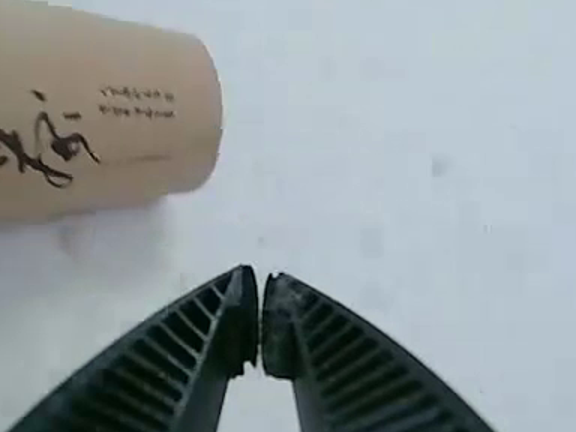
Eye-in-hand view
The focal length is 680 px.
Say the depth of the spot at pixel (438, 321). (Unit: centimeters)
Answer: Approx. 27.9 centimeters
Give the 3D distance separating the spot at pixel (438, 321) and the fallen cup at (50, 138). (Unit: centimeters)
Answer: Approx. 17.4 centimeters
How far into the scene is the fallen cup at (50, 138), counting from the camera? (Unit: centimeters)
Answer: Approx. 16.8 centimeters
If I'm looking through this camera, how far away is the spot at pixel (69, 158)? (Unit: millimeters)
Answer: Approx. 174 millimeters
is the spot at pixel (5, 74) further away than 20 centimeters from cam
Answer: No
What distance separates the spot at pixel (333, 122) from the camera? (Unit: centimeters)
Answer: Approx. 29.2 centimeters
